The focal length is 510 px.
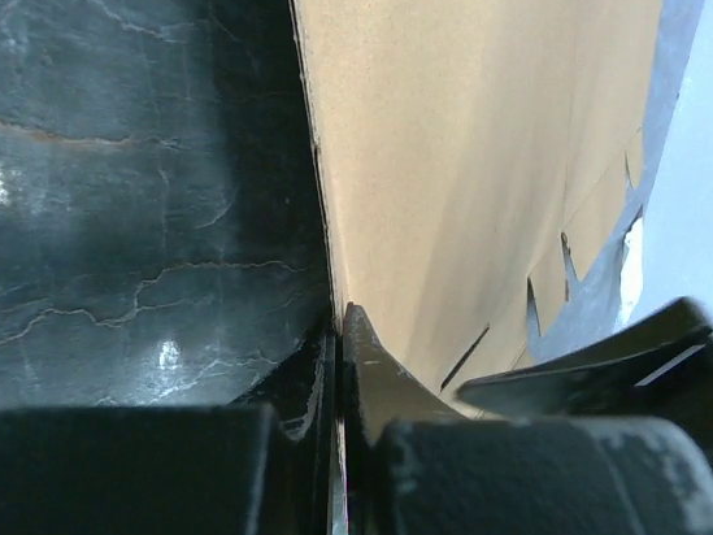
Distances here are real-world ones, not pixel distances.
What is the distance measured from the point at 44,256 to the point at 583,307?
1.721ft

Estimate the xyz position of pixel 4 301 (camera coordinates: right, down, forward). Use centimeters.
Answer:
(-7.1, 0.7, 10.1)

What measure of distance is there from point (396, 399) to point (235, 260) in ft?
0.26

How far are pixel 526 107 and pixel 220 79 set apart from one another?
0.21 meters

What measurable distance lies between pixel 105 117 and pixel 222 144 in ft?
0.10

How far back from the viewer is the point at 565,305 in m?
0.47

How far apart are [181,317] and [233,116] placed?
0.183ft

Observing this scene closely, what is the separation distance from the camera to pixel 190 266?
13.5 centimetres

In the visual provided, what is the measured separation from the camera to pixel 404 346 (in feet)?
0.78

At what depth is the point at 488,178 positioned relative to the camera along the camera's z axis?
26.9 centimetres

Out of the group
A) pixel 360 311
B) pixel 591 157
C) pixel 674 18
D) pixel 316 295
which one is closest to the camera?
pixel 360 311

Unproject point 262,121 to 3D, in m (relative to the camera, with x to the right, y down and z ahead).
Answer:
(-0.026, -0.041, 0.142)

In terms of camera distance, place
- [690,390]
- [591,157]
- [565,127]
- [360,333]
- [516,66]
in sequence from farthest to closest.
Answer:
[591,157]
[565,127]
[516,66]
[690,390]
[360,333]

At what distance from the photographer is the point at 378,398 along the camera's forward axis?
84mm

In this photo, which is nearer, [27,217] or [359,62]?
[27,217]

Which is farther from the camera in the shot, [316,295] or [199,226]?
[316,295]

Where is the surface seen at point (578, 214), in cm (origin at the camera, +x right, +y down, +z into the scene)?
(19.1, -4.5, 43.8)

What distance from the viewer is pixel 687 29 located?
2.072 ft

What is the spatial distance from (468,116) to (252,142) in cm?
12.7

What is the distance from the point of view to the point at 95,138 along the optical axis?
107 millimetres

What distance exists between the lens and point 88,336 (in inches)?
4.60

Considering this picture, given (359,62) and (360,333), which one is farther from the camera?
(359,62)

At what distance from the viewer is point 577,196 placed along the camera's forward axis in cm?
42.1
